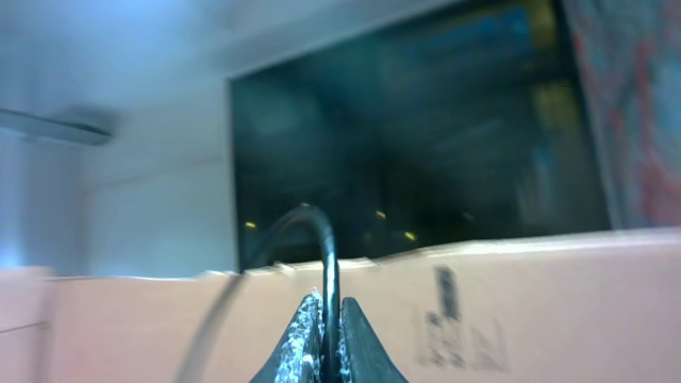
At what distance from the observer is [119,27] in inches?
87.93

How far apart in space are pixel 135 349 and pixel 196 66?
1.925 m

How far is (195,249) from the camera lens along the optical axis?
2.096 metres

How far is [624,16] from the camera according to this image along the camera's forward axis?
3.820 ft

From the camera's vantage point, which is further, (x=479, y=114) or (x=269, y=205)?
(x=269, y=205)

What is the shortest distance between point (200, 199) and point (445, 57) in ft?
5.183

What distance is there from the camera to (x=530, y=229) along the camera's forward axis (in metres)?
1.450

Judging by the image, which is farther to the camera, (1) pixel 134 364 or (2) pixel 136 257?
(2) pixel 136 257

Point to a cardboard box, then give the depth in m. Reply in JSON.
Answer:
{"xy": [479, 309], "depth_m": 0.418}

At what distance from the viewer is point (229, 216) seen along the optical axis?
2.013m

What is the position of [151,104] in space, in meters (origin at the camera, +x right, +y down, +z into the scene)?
(-1.224, -0.562, 2.260)

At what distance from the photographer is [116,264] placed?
2.325 m

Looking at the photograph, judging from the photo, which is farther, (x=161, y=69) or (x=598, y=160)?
(x=161, y=69)

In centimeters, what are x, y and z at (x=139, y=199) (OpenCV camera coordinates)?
(-130.6, 6.3, 226.9)

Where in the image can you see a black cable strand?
(325,244)

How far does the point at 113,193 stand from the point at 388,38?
2061 mm

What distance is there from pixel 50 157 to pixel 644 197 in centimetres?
332.7

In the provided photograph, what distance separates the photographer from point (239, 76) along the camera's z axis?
6.784ft

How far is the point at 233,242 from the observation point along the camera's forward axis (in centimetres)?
199.5
